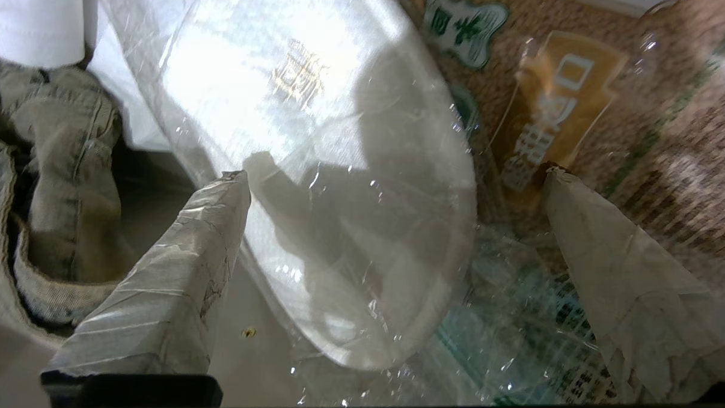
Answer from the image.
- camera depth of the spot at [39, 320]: 8.2in
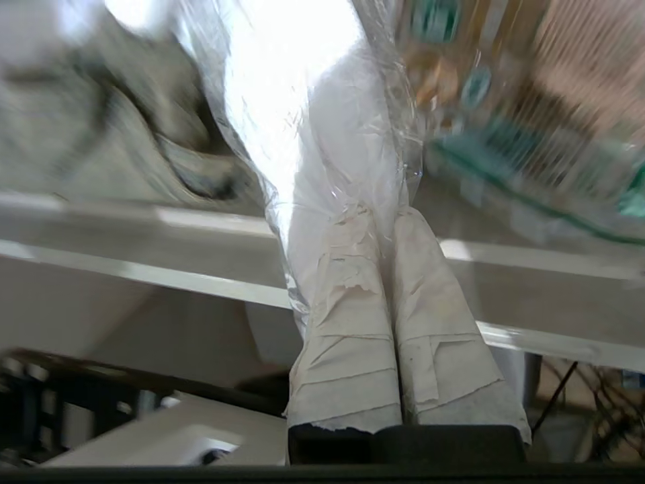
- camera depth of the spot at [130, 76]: 15.8in
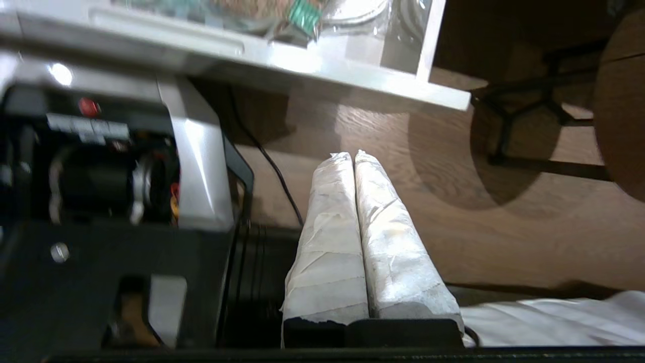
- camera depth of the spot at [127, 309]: 10.8in
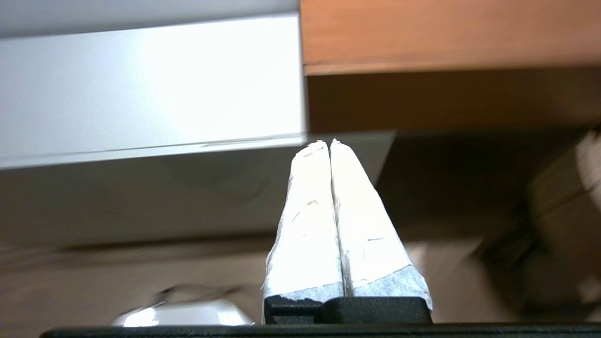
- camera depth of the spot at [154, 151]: 20.9in
